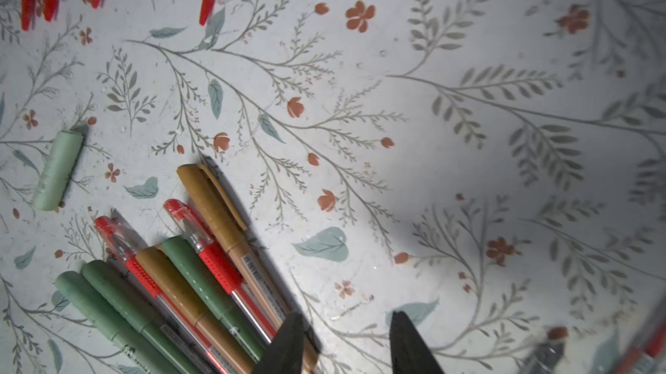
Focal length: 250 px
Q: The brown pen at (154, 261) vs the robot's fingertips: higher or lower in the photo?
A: higher
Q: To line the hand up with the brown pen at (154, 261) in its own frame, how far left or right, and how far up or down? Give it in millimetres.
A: left by 126 mm; down by 26 mm
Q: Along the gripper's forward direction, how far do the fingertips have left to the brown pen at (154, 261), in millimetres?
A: approximately 60 mm
